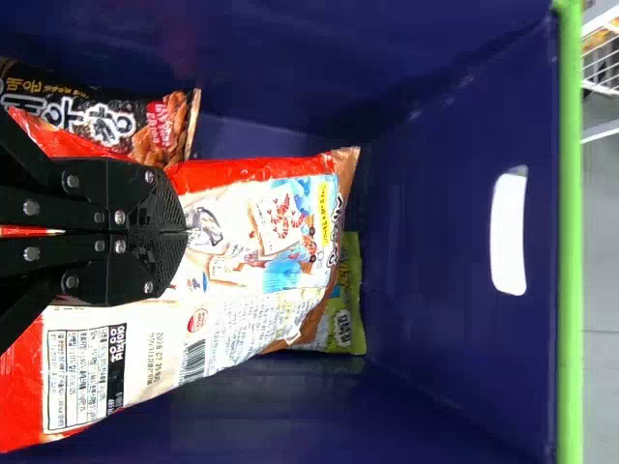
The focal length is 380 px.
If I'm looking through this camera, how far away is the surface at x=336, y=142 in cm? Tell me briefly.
Roughly 32.9 centimeters.
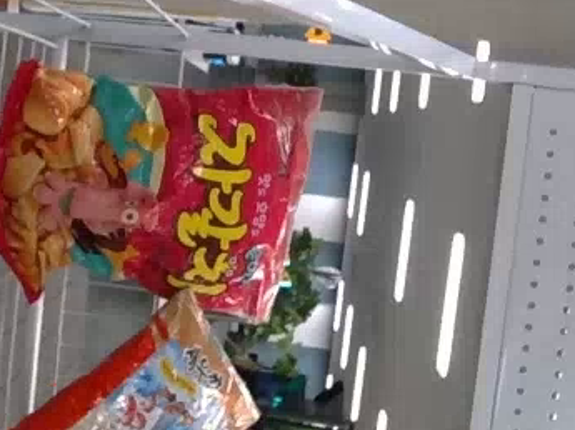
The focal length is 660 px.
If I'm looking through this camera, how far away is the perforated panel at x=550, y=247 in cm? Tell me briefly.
Roughly 50.3 centimeters.
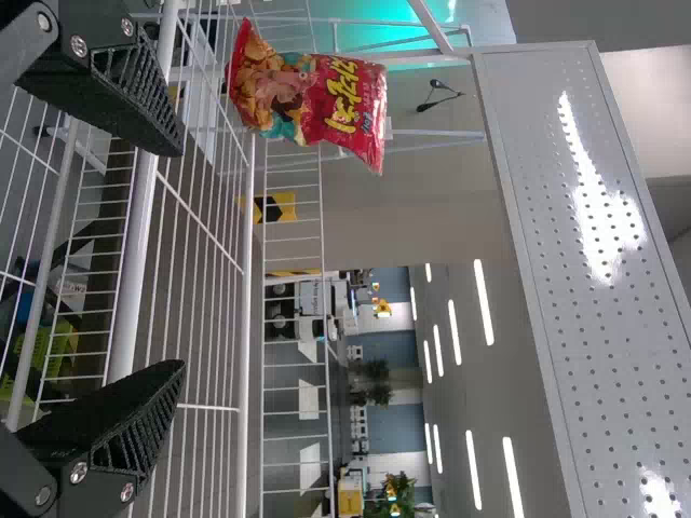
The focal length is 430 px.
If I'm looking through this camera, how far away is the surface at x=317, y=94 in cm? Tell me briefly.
Roughly 58.2 centimeters.
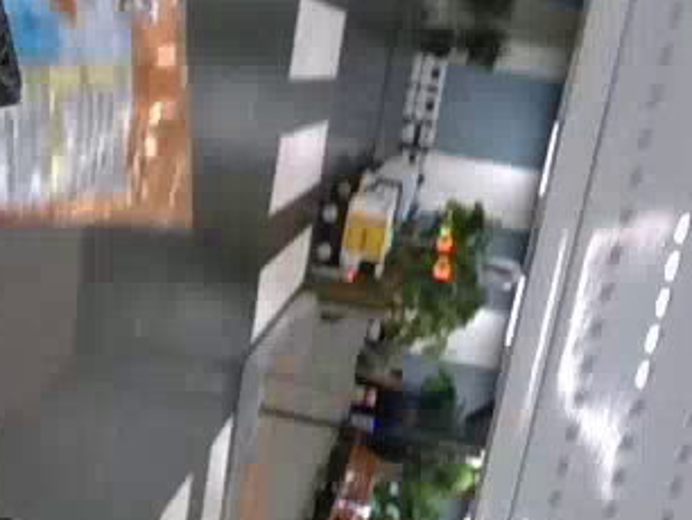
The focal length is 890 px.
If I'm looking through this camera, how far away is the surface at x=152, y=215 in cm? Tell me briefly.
Roughly 39.9 centimeters.
